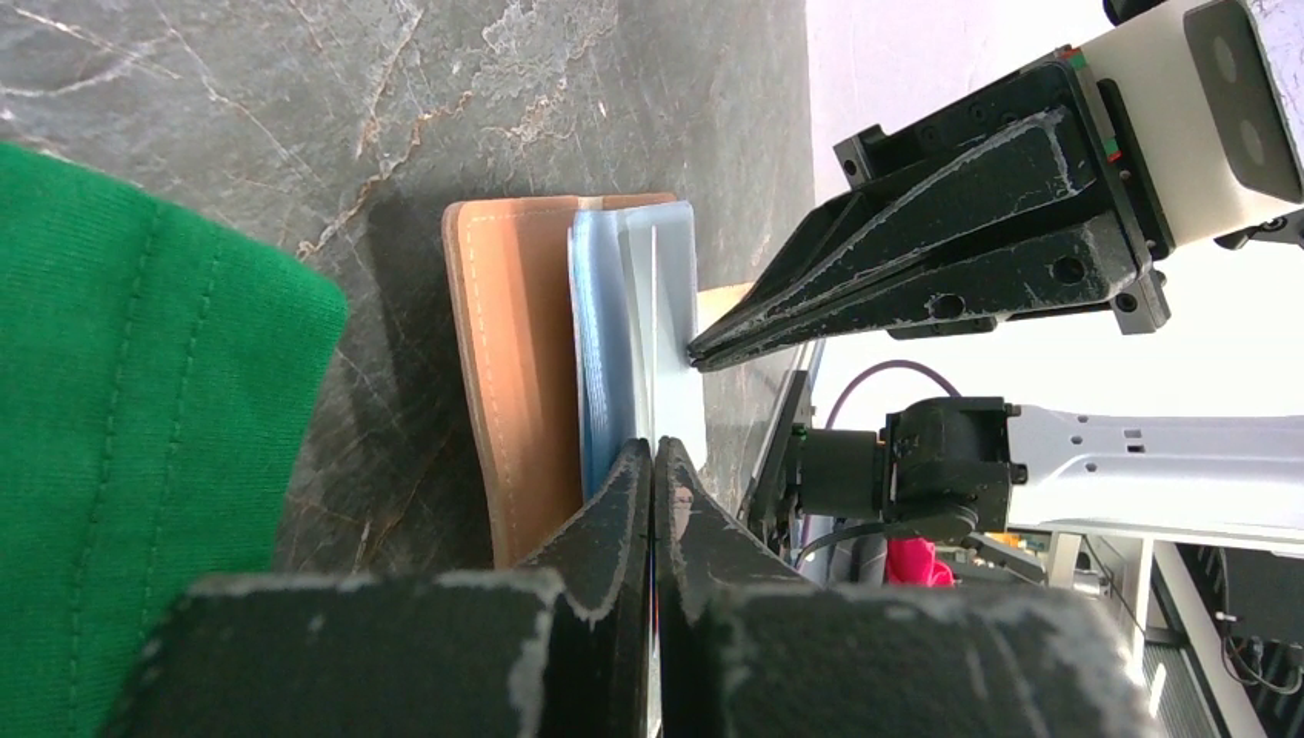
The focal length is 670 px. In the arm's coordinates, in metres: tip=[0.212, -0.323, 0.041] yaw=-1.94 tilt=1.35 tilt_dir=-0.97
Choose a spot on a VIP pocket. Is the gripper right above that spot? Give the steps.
VIP pocket: pixel (669, 331)
Going straight down, the gripper lands at: (517, 451)
Gap right in the picture ≈ 0.062 m
Gap up in the picture ≈ 0.035 m
Picture right, in the arm's axes = (cos(yaw), sin(yaw)) = (cos(-1.94), sin(-1.94)) = (-0.361, -0.933)
Picture up, in the arm's axes = (-sin(yaw), cos(yaw)) = (0.933, -0.361)
Move = gap right × picture right + gap up × picture up = 0.062 × (-0.361, -0.933) + 0.035 × (0.933, -0.361) = (0.010, -0.070) m
Goal = tip + move = (0.212, -0.323) + (0.010, -0.070) = (0.222, -0.393) m
Distance to move = √(0.010² + (-0.070)²) = 0.071 m
Lined up (within 0.02 m)? 0.071 ≥ 0.02, so no
